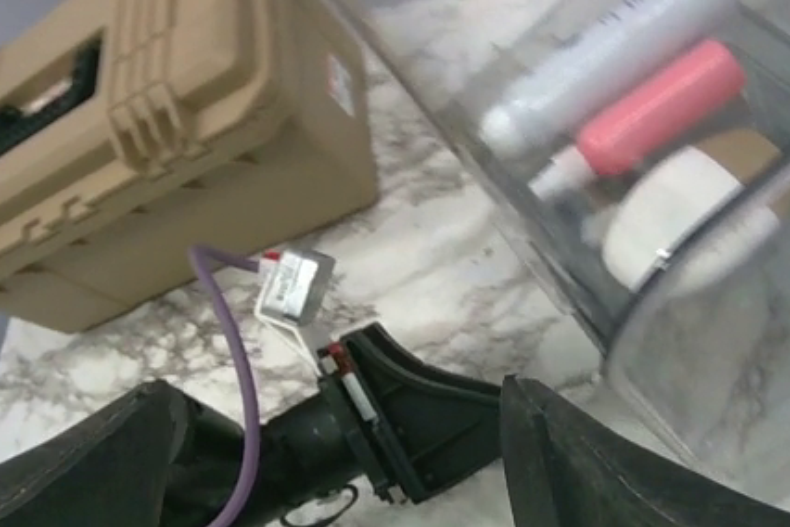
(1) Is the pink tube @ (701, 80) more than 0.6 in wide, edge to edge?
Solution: yes
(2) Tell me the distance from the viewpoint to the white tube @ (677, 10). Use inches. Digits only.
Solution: 14.8
